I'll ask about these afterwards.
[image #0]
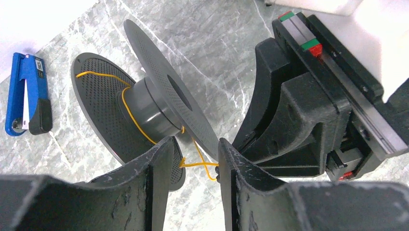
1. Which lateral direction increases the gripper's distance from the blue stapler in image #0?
right
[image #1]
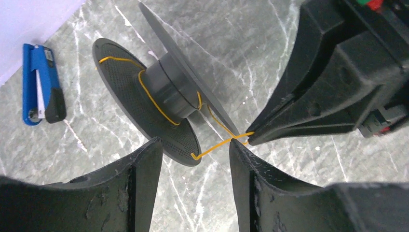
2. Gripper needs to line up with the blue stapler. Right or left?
left
